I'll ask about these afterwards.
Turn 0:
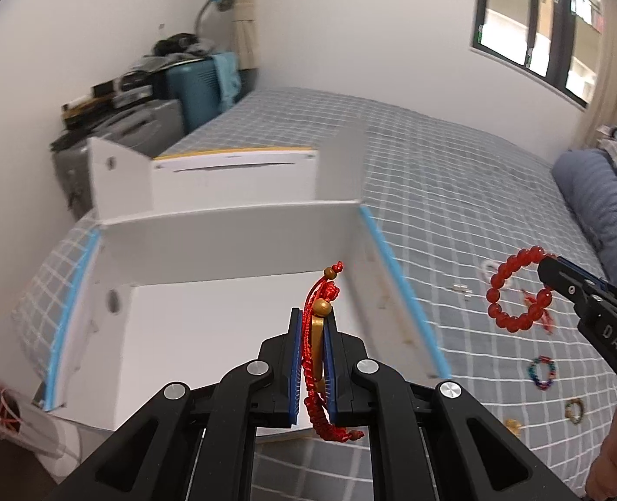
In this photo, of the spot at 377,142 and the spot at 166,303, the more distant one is the spot at 377,142.
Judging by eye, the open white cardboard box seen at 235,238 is 12 in from the camera.
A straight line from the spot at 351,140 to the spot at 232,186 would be 10 in long.
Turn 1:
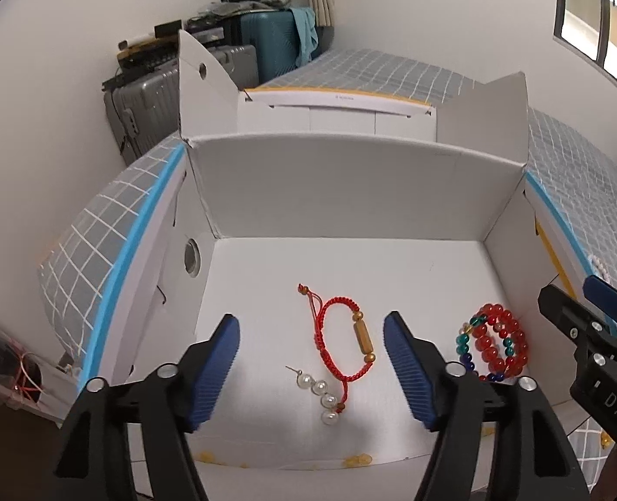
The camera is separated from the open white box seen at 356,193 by 9 in.
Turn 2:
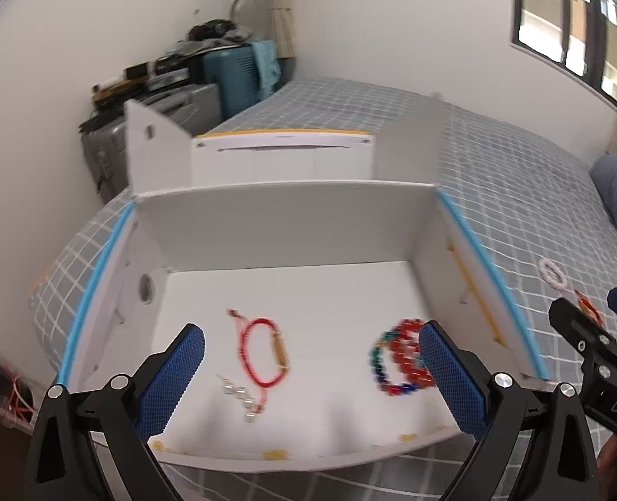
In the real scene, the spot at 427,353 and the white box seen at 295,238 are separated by 8 in, point to point.
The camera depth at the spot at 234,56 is 29 in.
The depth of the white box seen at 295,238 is 12 in.
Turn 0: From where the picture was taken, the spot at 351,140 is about 14 in away.
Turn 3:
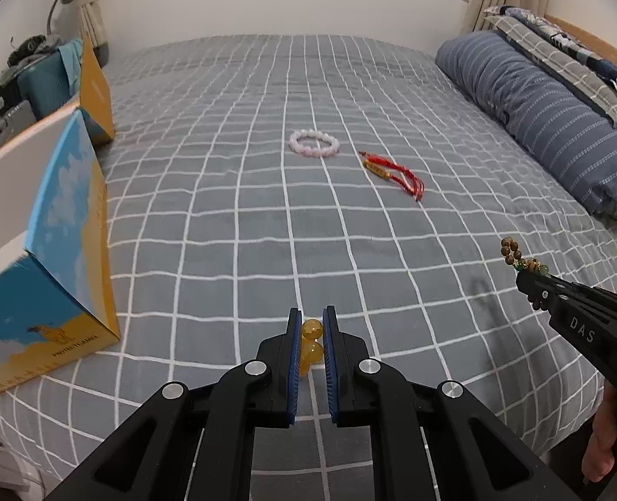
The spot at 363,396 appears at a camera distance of 3 in.
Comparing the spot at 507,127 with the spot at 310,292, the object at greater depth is the spot at 507,127.
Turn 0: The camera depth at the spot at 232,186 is 19 in.
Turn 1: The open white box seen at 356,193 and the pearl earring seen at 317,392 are 7 in apart.
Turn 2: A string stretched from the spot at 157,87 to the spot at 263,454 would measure 37 in.
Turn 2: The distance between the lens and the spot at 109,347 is 7 in.
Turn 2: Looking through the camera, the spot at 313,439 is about 8 in away.
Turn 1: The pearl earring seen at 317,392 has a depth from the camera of 7 in.
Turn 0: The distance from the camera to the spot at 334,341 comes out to 4 in.
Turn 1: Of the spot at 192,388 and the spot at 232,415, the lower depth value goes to the spot at 192,388.
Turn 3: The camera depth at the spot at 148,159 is 12 in.
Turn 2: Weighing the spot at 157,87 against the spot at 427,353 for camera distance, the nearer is the spot at 427,353.
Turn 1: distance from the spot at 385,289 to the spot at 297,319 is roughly 3 in
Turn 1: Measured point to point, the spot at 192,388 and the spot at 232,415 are 5 in apart.
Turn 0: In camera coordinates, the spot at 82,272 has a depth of 8 in.
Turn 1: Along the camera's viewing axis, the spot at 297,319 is 9 in out.
